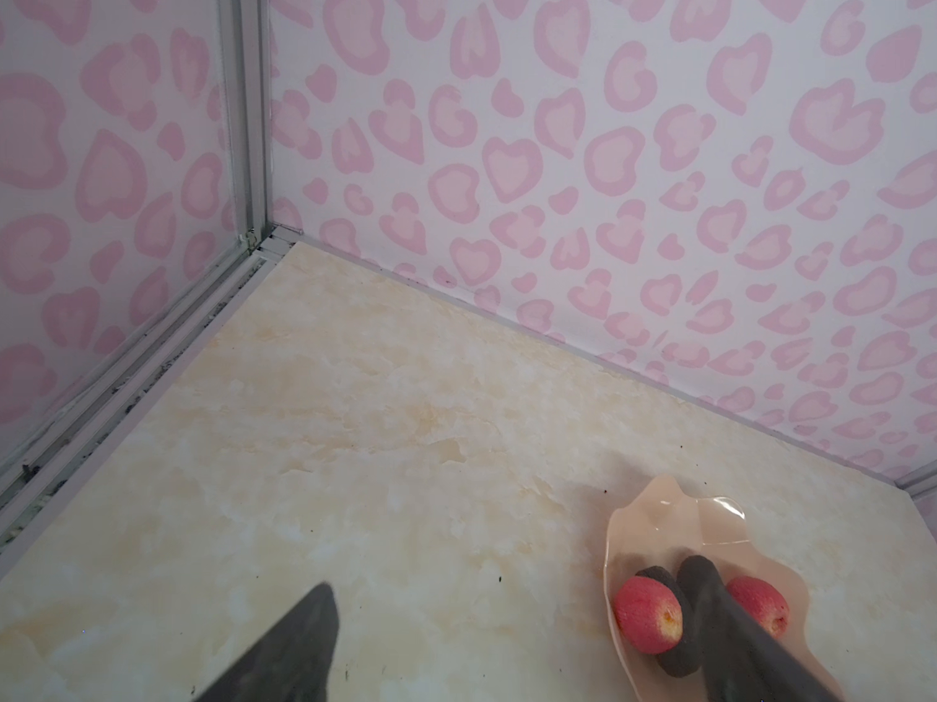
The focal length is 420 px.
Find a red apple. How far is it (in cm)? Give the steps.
Pixel: (646, 605)
Edge pixels: (620, 628), (677, 600)
Span in the image = sqrt((677 - 620)^2 + (628 - 600)^2) = 64 px
Physical span ≈ 5.2 cm
Depth = focal length * physical span / span in the image = 420 * 5.2 / 64 = 34.1 cm
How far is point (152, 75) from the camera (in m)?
0.361
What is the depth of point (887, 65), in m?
0.403
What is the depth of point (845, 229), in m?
0.507
